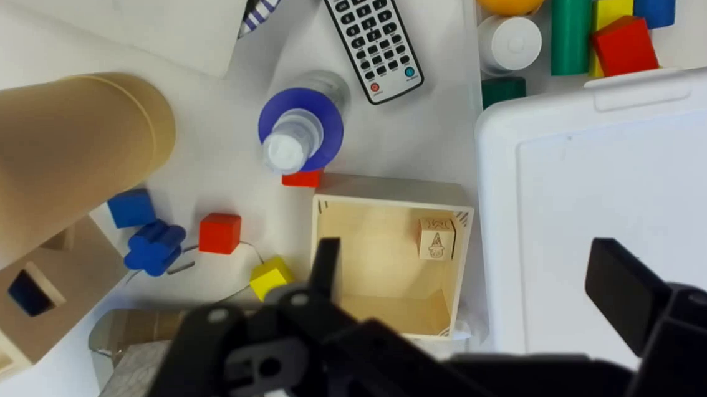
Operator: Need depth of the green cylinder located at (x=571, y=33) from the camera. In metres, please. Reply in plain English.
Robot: The estimated depth of the green cylinder located at (x=571, y=33) from the camera is 0.353 metres.
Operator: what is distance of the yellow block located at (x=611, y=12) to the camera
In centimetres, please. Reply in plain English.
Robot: The camera is separated from the yellow block located at (x=611, y=12) by 35.4 centimetres.
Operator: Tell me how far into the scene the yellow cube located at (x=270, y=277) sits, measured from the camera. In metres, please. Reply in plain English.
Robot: Seen from the camera, the yellow cube located at (x=270, y=277) lies at a depth of 0.424 metres.
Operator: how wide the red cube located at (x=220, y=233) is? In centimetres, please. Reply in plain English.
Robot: The width of the red cube located at (x=220, y=233) is 3.6 centimetres.
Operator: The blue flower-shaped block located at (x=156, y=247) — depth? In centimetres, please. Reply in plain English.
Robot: The blue flower-shaped block located at (x=156, y=247) appears at a camera distance of 39.6 centimetres.
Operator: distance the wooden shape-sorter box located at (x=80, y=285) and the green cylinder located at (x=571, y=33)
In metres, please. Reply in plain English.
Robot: The distance separating the wooden shape-sorter box located at (x=80, y=285) and the green cylinder located at (x=571, y=33) is roughly 0.444 metres.
